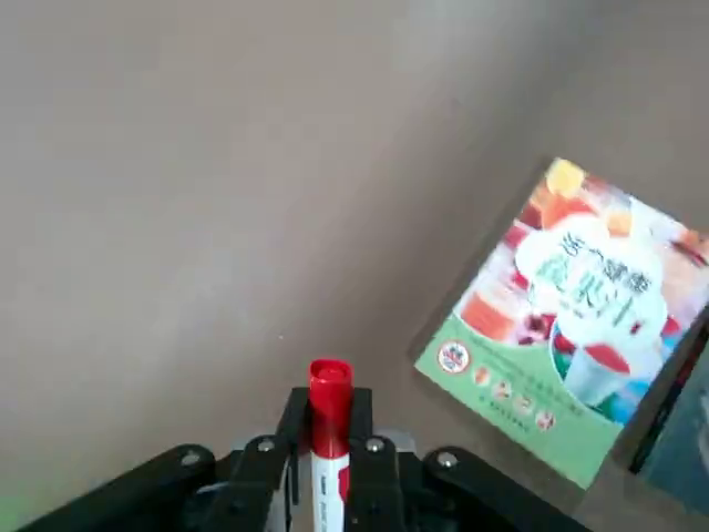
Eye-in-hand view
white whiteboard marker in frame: Yes.
